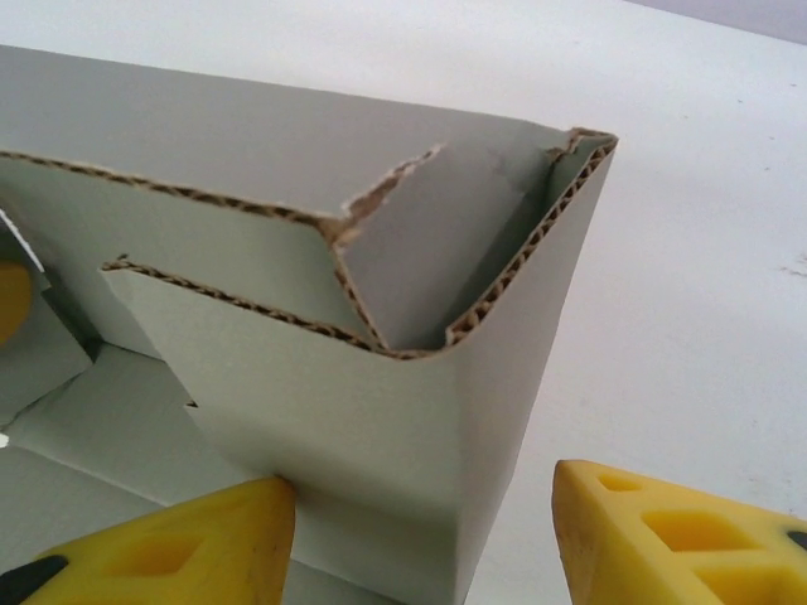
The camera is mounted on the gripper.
Camera frame vertical offset sign from the gripper axis for the paper box seen at column 378, row 403: Up.
lateral correction for the paper box seen at column 378, row 403: 5mm to the left.
camera depth of the paper box seen at column 378, row 403: 65mm.
